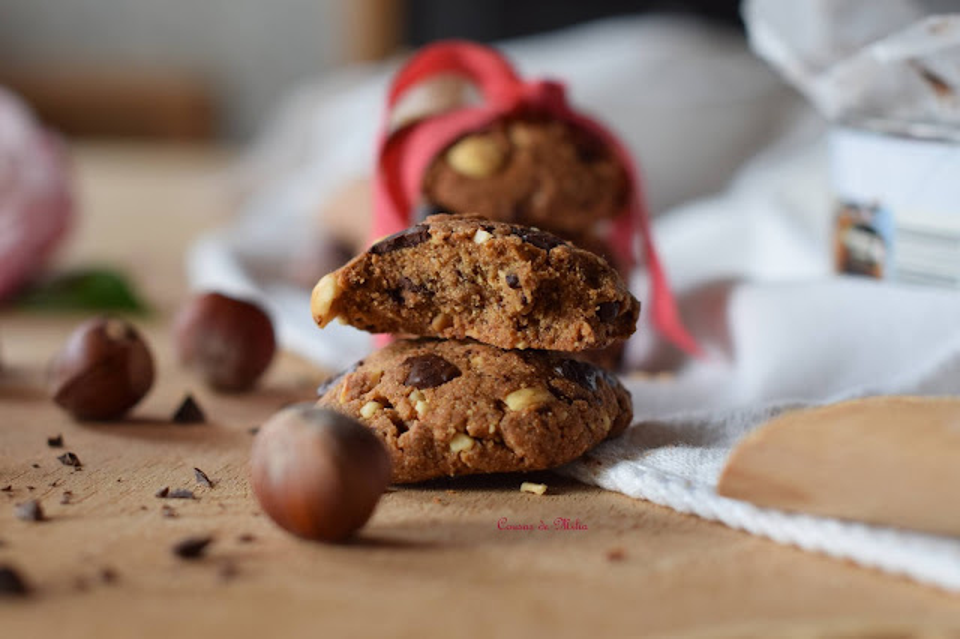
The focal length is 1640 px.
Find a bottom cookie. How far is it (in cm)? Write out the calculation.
Location: (480, 408)
Opposite edges: (318, 402), (630, 414)
Span in pixels = √((630 − 318)² + (414 − 402)²) = 312 px
Physical span ≈ 4.8 cm
Depth = focal length × physical span / span in pixels = 1640 × 4.8 / 312 = 25.2 cm
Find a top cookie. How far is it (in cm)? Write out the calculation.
Location: (482, 287)
Opposite edges: (323, 278), (638, 302)
Span in pixels = √((638 − 323)² + (302 − 278)²) = 316 px
Physical span ≈ 4.8 cm
Depth = focal length × physical span / span in pixels = 1640 × 4.8 / 316 = 24.9 cm
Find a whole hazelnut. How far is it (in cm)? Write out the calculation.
Location: (318, 471)
Opposite edges: (257, 434), (374, 506)
Span in pixels = √((374 − 257)² + (506 − 434)²) = 137 px
Physical span ≈ 1.9 cm
Depth = focal length × physical span / span in pixels = 1640 × 1.9 / 137 = 22.7 cm
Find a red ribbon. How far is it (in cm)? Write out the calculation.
Location: (498, 104)
Opposite edges: (393, 83), (699, 350)
Span in pixels = √((699 − 393)² + (350 − 83)²) = 406 px
Physical span ≈ 8.2 cm
Depth = focal length × physical span / span in pixels = 1640 × 8.2 / 406 = 33.1 cm
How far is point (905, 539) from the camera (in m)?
0.22
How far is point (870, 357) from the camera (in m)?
0.31
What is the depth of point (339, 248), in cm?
42.2
